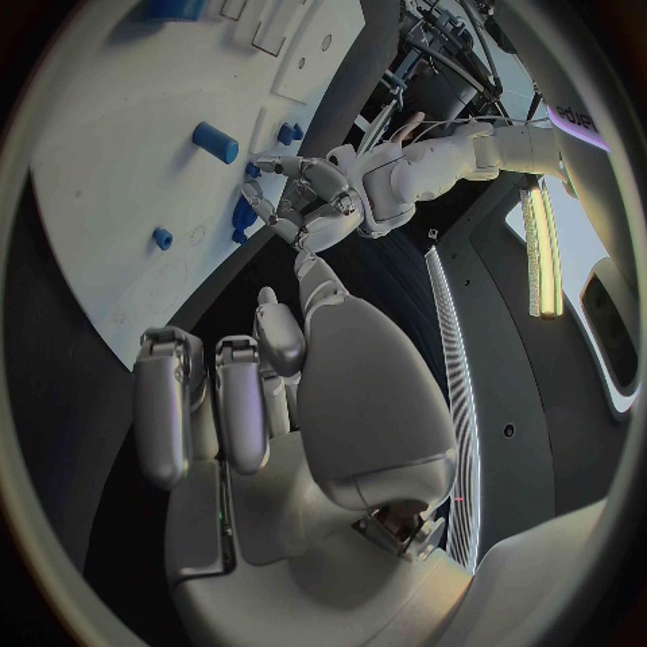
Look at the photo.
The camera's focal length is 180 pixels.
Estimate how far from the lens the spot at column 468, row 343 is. Around 1.72 m.
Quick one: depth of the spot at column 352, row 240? The spot at column 352, row 240 sits about 1.72 m away.
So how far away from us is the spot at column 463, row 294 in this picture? It's about 2.04 m away.
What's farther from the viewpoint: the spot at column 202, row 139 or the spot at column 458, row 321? The spot at column 458, row 321, I'd say.
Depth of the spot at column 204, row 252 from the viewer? Approximately 0.22 m.
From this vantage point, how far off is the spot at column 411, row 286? It's roughly 2.11 m from the lens.
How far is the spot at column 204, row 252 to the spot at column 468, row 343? I get 2.48 m.
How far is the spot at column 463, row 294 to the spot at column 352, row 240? 1.74 m
